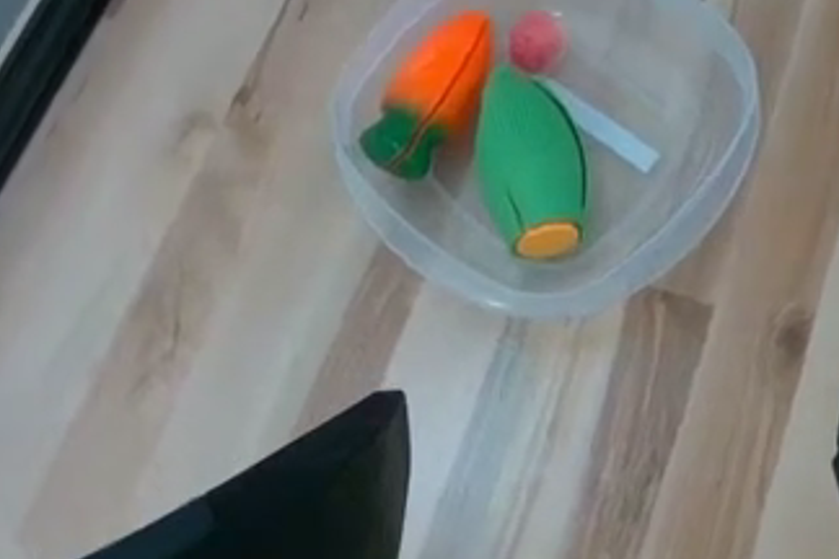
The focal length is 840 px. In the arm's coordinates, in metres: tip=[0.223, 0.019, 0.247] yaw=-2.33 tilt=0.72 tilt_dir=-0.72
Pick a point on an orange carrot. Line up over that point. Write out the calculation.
Orange carrot: at (433, 81)
Going straight down, the gripper lands at: (585, 551)
Offset right in the image ~ -0.066 m
Offset up in the image ~ 0.200 m
Image right, in the arm's axes = (cos(yaw), sin(yaw)) = (cos(-2.33), sin(-2.33)) = (-0.688, -0.725)
Image up, in the arm's axes = (-sin(yaw), cos(yaw)) = (0.725, -0.688)
Move = offset right * image right + offset up * image up = -0.066 * (-0.688, -0.725) + 0.200 * (0.725, -0.688) = (0.190, -0.090) m
New position = tip + move = (0.223, 0.019) + (0.190, -0.090) = (0.413, -0.071) m
Distance to move = sqrt(0.190**2 + (-0.090)**2) = 0.210 m
Lined up already (within 0.02 m)? 0.210 >= 0.02, so no
